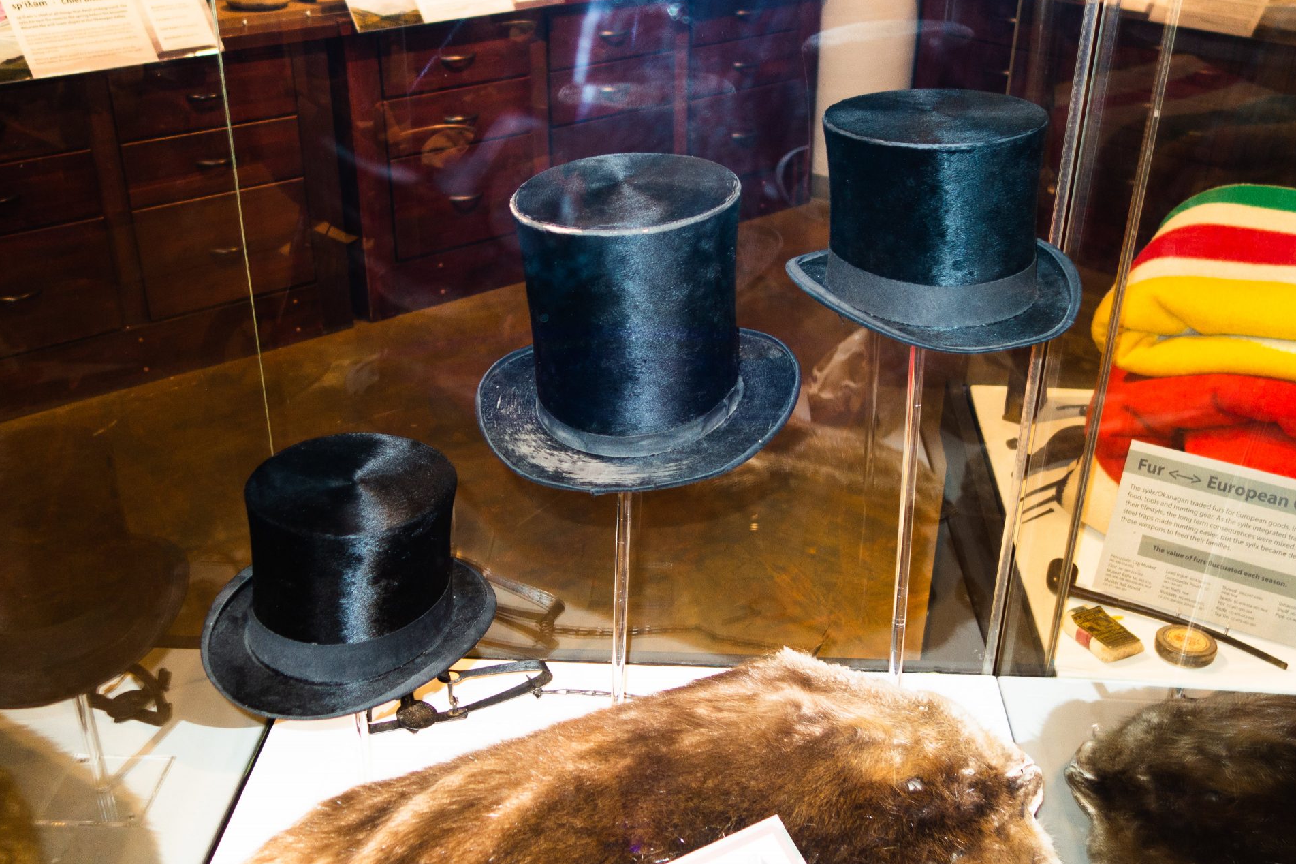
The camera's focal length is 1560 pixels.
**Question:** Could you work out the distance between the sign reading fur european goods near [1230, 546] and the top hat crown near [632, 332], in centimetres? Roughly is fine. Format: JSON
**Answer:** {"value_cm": 60}

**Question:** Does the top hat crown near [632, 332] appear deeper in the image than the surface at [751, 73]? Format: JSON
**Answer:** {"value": false}

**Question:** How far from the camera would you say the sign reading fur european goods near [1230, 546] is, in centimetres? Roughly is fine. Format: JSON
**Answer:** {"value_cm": 144}

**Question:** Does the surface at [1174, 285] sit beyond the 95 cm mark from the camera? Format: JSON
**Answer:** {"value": true}

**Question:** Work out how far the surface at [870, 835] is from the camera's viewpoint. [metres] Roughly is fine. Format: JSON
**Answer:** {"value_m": 1.43}

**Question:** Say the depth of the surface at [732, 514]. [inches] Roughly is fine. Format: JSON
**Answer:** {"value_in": 82}

